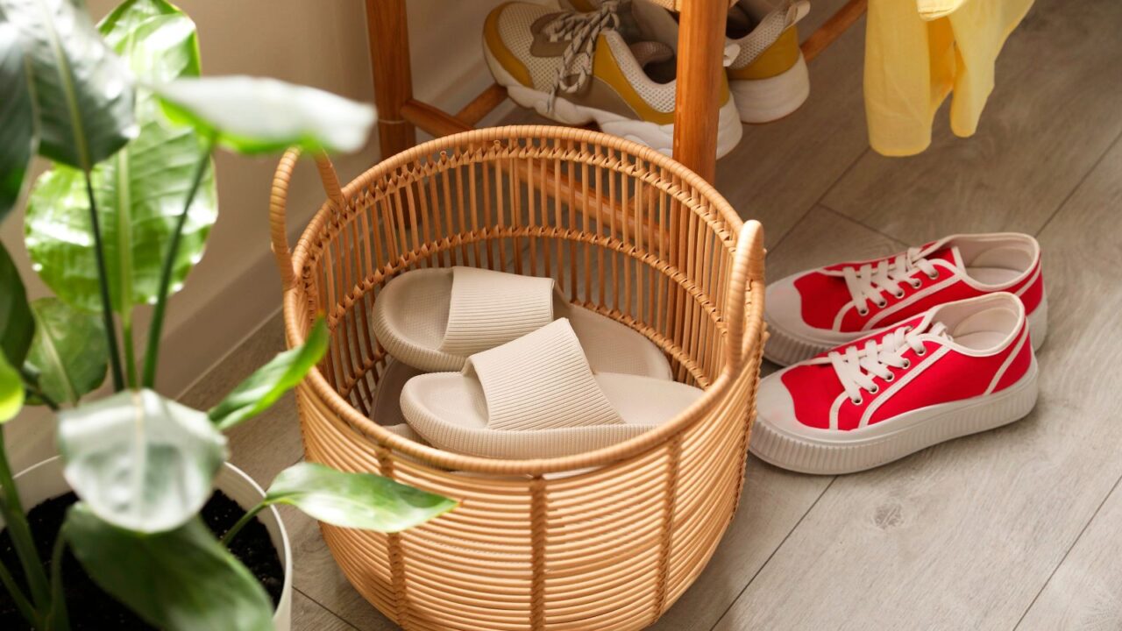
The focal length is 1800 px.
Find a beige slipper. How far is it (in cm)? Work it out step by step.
Position in the image: (496, 319)
Edges: (375, 303), (664, 355)
Size in pixels = √((664 - 375)² + (355 - 303)²) = 294 px
Actual size ≈ 23.8 cm
Depth = focal length · actual size / size in pixels = 1800 · 23.8 / 294 = 145.7 cm
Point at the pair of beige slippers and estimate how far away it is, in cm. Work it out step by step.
Position in the image: (513, 368)
Edges: (379, 339), (692, 402)
Size in pixels = √((692 - 379)² + (402 - 339)²) = 319 px
Actual size ≈ 25.4 cm
Depth = focal length · actual size / size in pixels = 1800 · 25.4 / 319 = 143.3 cm
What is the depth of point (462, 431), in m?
1.33
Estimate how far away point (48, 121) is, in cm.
102.2
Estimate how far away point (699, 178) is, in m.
1.38
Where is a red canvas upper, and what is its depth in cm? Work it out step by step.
Position in the image: (905, 383)
Edges: (791, 399), (1031, 356)
Size in pixels = √((1031 - 791)² + (399 - 356)²) = 244 px
Actual size ≈ 20.2 cm
Depth = focal length · actual size / size in pixels = 1800 · 20.2 / 244 = 149.0 cm
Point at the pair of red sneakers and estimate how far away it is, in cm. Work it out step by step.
Position in the image: (900, 352)
Edges: (756, 420), (1041, 286)
Size in pixels = √((1041 - 756)² + (420 - 286)²) = 315 px
Actual size ≈ 26.5 cm
Depth = focal length · actual size / size in pixels = 1800 · 26.5 / 315 = 151.4 cm
